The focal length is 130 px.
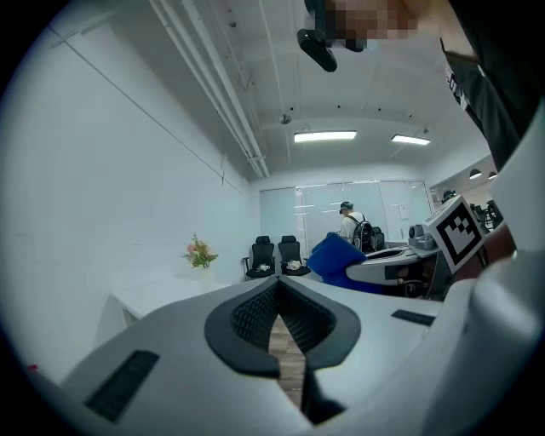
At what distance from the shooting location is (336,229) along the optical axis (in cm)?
282.2

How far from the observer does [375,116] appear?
200.9cm

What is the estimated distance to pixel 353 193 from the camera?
9.344 ft

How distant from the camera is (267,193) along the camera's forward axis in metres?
3.187

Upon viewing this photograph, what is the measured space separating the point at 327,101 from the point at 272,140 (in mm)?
1516

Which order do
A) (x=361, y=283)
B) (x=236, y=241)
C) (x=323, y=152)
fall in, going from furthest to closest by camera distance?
(x=323, y=152) → (x=236, y=241) → (x=361, y=283)

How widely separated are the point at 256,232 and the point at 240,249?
0.728m

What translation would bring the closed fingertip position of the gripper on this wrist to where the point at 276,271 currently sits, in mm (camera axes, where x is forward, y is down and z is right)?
(2623, 1197, 52)

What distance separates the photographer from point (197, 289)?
77.5cm

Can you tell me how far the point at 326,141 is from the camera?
2952 mm

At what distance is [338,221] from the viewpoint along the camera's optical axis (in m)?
2.833

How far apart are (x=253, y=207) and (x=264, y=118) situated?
203.7 cm

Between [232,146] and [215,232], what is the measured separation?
1.787m

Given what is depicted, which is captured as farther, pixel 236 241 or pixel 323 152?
pixel 323 152

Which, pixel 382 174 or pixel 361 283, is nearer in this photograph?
pixel 361 283

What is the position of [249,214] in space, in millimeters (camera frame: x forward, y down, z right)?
(3118, -27, -581)

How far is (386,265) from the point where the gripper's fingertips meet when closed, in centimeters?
14.7

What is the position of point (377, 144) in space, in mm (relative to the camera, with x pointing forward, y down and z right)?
(2773, -1998, 2922)

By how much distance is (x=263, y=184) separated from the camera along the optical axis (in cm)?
322.7

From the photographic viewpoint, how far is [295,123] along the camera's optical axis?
2.363m

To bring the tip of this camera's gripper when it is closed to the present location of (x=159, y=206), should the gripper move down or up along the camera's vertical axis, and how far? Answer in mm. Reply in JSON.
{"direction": "up", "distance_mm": 127}

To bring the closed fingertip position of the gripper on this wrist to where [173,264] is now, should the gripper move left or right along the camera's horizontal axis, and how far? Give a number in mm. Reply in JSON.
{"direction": "left", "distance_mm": 927}

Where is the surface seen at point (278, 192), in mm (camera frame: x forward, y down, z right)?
(3147, -554, 129)

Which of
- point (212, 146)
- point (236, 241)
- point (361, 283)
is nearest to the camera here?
point (361, 283)

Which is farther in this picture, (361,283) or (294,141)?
(294,141)

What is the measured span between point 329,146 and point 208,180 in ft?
10.163

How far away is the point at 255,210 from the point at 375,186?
3.189m
